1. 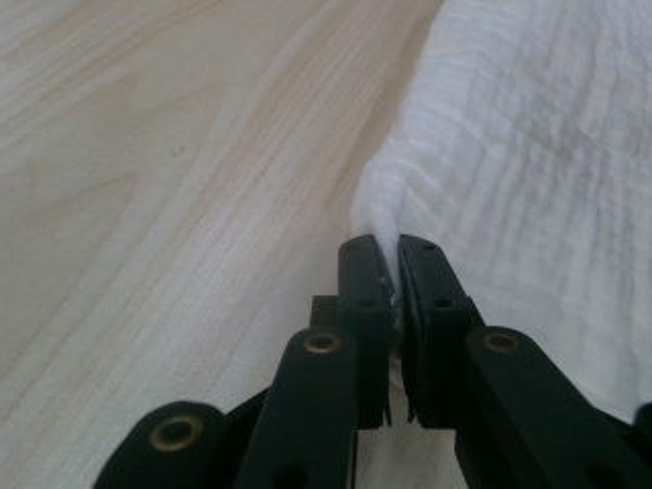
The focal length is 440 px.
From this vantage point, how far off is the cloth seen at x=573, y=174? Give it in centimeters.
14.9
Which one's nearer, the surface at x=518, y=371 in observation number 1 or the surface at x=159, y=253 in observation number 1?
surface at x=518, y=371 in observation number 1
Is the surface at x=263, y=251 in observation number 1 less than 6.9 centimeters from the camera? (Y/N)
N.
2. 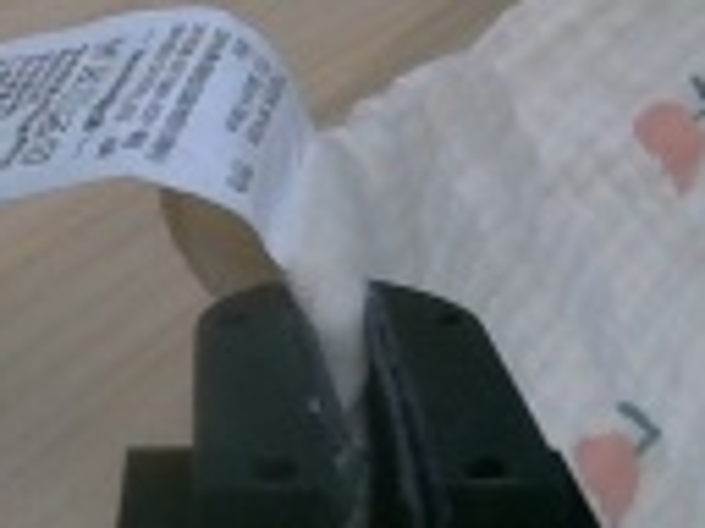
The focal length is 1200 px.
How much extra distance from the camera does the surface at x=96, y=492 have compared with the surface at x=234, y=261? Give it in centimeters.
5.4
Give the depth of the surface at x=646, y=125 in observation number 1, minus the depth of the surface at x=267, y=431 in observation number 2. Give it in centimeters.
8.5
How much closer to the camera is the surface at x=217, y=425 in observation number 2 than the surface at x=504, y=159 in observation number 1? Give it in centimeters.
5.6
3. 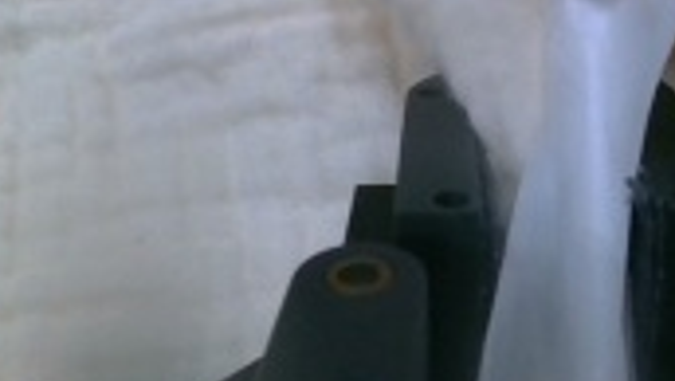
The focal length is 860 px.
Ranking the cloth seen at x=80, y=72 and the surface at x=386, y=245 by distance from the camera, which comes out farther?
cloth seen at x=80, y=72
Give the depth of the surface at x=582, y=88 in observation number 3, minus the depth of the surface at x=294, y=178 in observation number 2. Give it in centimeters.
-3.4
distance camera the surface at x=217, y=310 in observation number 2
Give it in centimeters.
10.5
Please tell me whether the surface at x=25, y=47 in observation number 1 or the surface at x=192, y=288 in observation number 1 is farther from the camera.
surface at x=25, y=47 in observation number 1
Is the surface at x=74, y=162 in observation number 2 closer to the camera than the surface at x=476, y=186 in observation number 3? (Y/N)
N.
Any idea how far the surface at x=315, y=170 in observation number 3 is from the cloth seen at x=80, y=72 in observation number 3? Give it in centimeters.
4.1
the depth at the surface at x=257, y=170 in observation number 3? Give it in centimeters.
10.7
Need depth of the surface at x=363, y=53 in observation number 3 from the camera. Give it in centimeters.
11.4
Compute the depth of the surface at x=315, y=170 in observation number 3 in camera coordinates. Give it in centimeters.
10.4
